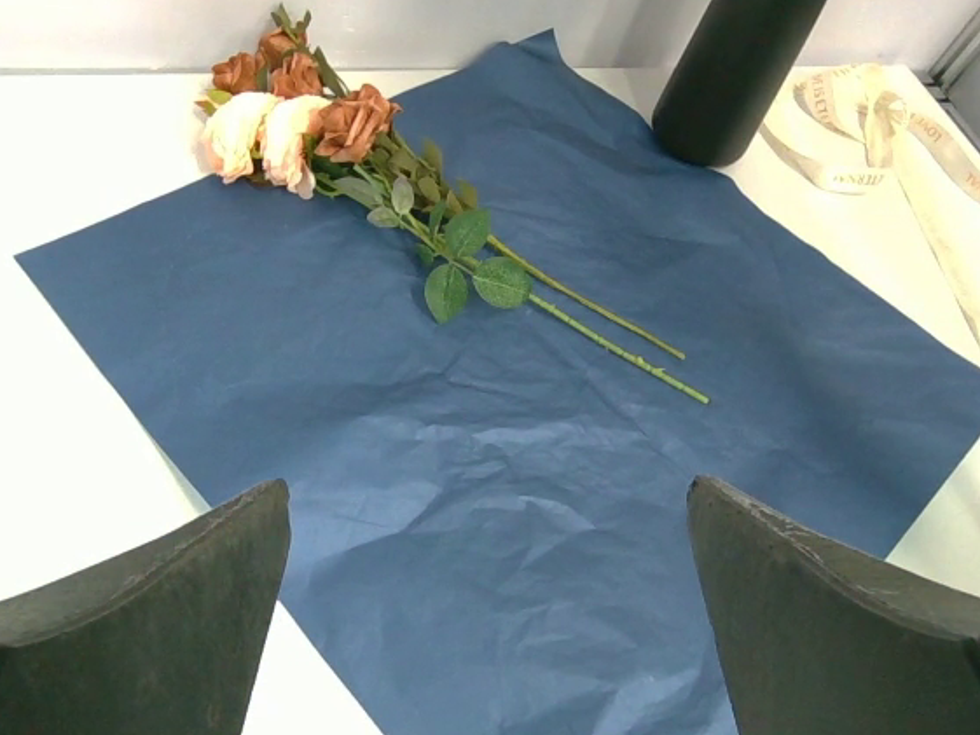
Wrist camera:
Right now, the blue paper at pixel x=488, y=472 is 30.5 cm from the gripper tips.
